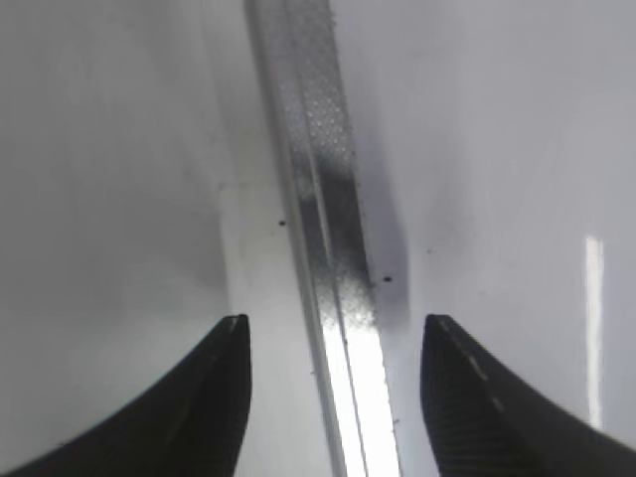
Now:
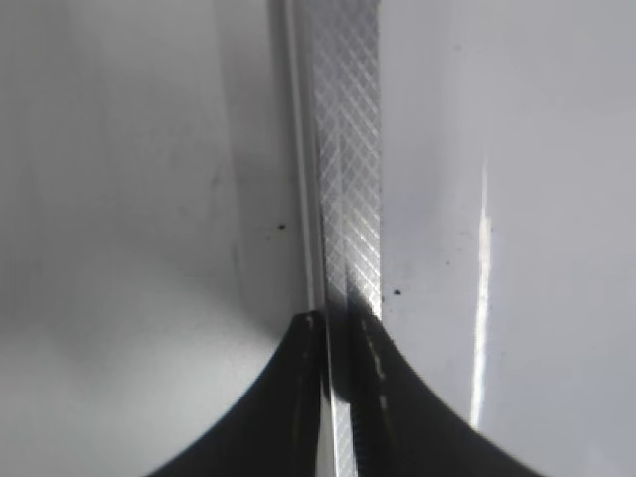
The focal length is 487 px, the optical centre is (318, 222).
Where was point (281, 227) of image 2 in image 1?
[282, 223]
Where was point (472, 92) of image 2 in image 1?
[440, 97]
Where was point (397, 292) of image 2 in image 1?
[388, 279]
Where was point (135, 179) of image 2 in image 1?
[156, 184]
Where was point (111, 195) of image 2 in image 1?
[138, 197]
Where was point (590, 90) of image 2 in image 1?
[562, 87]
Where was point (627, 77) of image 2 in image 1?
[601, 72]
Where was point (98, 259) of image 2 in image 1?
[130, 250]
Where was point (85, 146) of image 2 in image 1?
[117, 160]
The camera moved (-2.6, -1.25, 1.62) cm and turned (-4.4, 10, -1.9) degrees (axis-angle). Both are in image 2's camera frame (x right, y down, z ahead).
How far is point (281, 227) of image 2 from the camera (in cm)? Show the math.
Match in image 1: (282, 223)
Lens distortion: small
Corrected for the turn = (282, 223) rotated by (4.4, -10, 1.9) degrees = (195, 182)
Disparity in x = 195 − 281 = -86 px
Pixels from centre = 195 − 318 = -123 px
Depth = (focal length × move right − pixels from centre × move ahead) ÷ disparity = (487 × (-2.6) − (-123) × 1.62) ÷ (-86) = (-1266.2 − (-199.26)) ÷ (-86) = -1066.94 ÷ (-86) = 12.4 cm
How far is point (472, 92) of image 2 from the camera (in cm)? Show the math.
Match in image 1: (440, 97)
Lens distortion: small
Corrected for the turn = (440, 97) rotated by (4.4, -10, 1.9) degrees = (359, 63)
Disparity in x = 359 − 472 = -113 px
Pixels from centre = 359 − 318 = 41 px
Depth = (focal length × move right − pixels from centre × move ahead) ÷ disparity = (487 × (-2.6) − 41 × 1.62) ÷ (-113) = (-1266.2 − 66.42) ÷ (-113) = -1332.62 ÷ (-113) = 11.8 cm
